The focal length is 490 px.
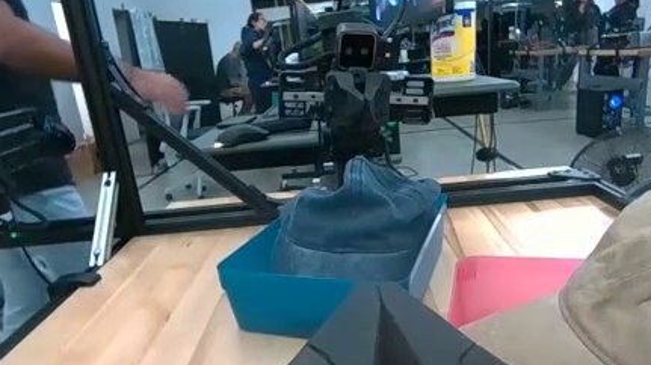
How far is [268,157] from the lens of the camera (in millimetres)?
1133

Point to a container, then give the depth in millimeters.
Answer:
(452, 38), 1173 millimeters

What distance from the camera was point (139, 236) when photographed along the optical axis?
78.9 centimetres

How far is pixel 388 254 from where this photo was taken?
1.590 feet

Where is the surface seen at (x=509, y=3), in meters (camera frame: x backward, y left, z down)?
(-5.256, -1.936, -1.867)

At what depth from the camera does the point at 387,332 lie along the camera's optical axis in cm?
8.4

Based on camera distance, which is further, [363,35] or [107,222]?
[107,222]

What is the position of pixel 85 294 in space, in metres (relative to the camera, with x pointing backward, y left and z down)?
(-0.592, 0.294, 0.138)

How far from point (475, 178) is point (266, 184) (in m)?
0.493

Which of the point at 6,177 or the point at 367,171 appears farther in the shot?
the point at 6,177

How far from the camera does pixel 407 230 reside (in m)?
0.490

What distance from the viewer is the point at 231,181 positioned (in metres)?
0.776

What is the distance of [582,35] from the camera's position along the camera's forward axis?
4896 mm

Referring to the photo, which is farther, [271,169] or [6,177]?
[271,169]

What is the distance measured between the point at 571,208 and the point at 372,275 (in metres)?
0.396

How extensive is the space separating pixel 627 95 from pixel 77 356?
513.2cm

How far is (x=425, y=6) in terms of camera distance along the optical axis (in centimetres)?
113.2

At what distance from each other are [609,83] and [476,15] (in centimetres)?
400.4
